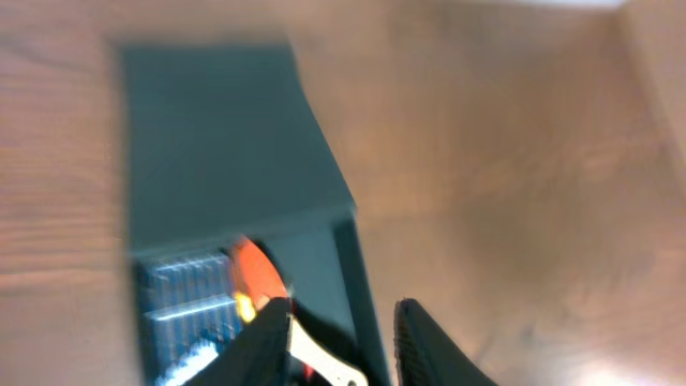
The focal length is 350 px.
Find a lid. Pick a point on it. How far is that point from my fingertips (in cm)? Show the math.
Where the fingertips would meet: pixel (342, 317), depth ≈ 9.5 cm
Lid: pixel (234, 169), depth ≈ 32.1 cm
Ahead = object depth − fingertip depth = 32.1 − 9.5 = 22.6 cm
Right of the fingertips ≈ -10.2 cm
Down from the fingertips ≈ -5.6 cm
Distance = √(ahead² + right² + down²) = √(22.6² + (-10.2)² + (-5.6)²) = 25.4 cm
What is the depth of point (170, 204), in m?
0.287
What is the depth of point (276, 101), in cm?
39.3
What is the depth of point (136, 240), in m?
0.265
